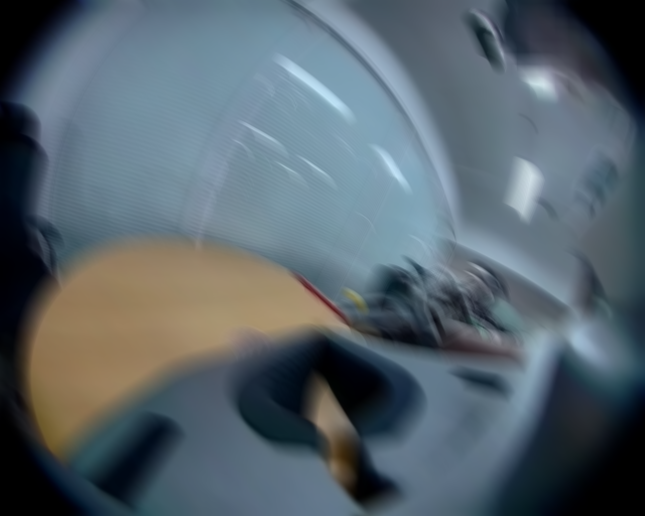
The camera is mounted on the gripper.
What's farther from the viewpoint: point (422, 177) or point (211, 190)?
Point (422, 177)
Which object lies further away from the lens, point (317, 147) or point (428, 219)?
Point (428, 219)
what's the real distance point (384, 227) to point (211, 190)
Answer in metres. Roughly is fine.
1.5 metres
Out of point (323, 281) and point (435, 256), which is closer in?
Point (323, 281)
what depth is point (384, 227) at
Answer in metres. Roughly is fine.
1.5 metres
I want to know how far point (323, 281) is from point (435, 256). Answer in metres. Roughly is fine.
3.0 metres
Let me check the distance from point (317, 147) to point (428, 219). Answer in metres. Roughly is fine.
2.0 metres
